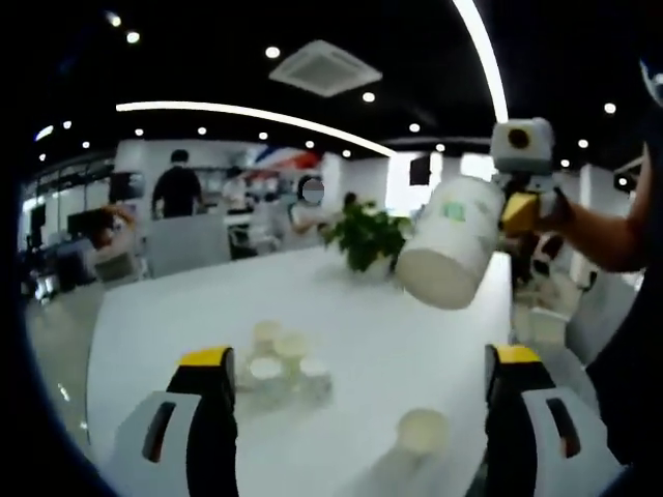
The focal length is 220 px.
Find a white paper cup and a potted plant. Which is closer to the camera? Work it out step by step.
White paper cup: pixel (316, 377), depth ≈ 29.7 cm
Potted plant: pixel (369, 237), depth ≈ 78.0 cm
Compare the depths: 29.7 < 78.0
Answer: white paper cup
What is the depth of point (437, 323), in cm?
60.3
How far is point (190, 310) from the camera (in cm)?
53.9
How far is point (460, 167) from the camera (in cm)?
439.1
